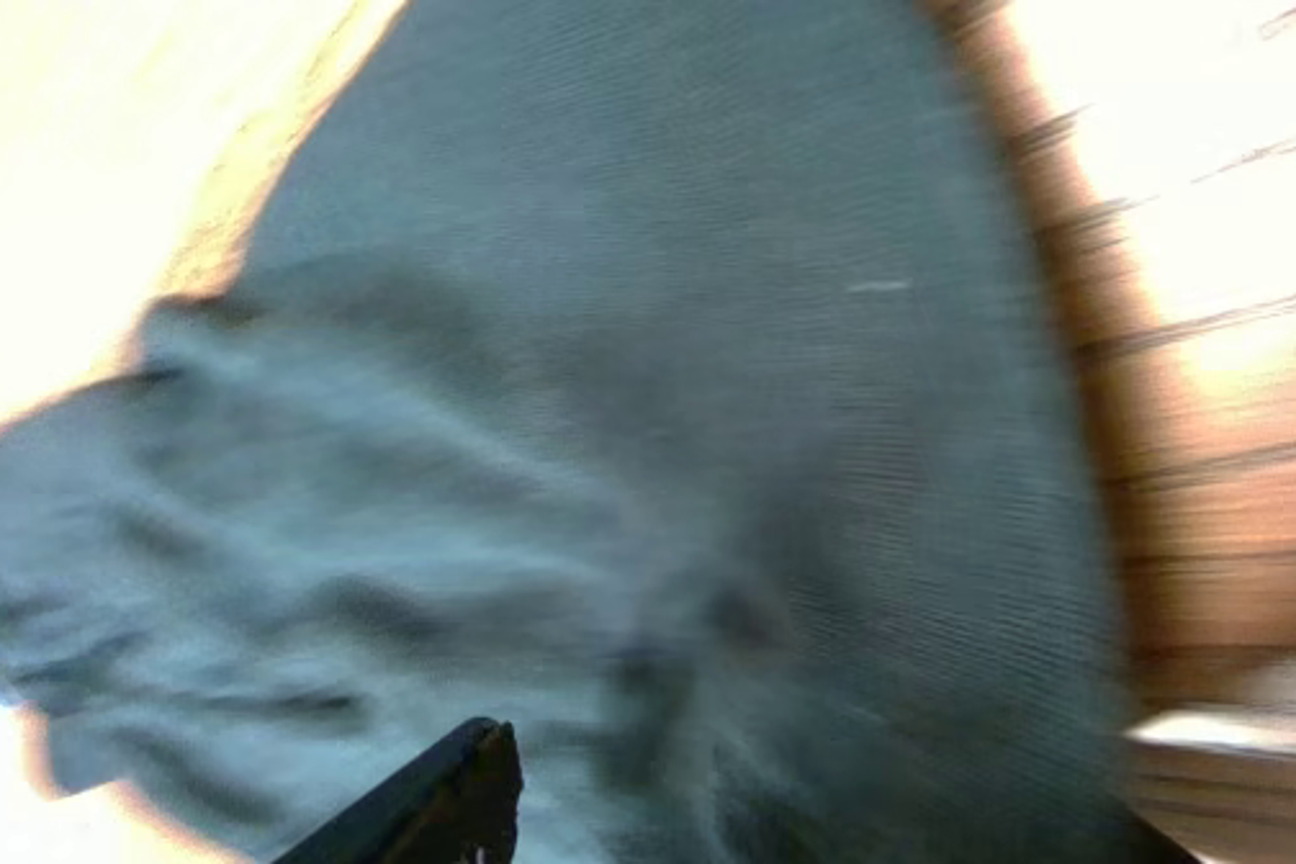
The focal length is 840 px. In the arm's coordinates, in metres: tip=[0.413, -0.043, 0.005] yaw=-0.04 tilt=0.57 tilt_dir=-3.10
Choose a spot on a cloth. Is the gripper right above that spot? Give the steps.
Cloth: at (590, 464)
Where the gripper would land: (806, 685)
Offset right in the picture ≈ -0.038 m
Offset up in the picture ≈ 0.020 m
Picture right, in the arm's axes = (cos(yaw), sin(yaw)) = (cos(-0.04), sin(-0.04)) = (0.999, -0.040)
Picture up, in the arm's axes = (-sin(yaw), cos(yaw)) = (0.040, 0.999)
Move = offset right × picture right + offset up × picture up = -0.038 × (0.999, -0.040) + 0.020 × (0.040, 0.999) = (-0.037, 0.022) m
New position = tip + move = (0.413, -0.043) + (-0.037, 0.022) = (0.376, -0.021) m
Length of the move = √((-0.037)² + 0.022²) = 0.043 m
Lined up (within 0.02 m)? 0.043 ≥ 0.02, so no
